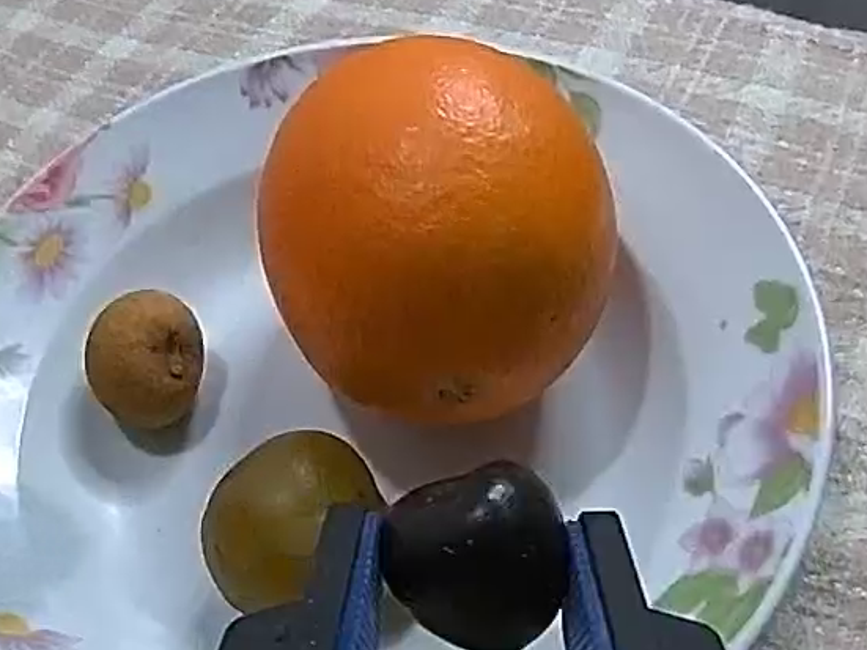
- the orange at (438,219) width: 60 mm.
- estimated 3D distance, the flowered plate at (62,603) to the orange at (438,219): 96 mm.
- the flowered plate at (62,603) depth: 157 mm.
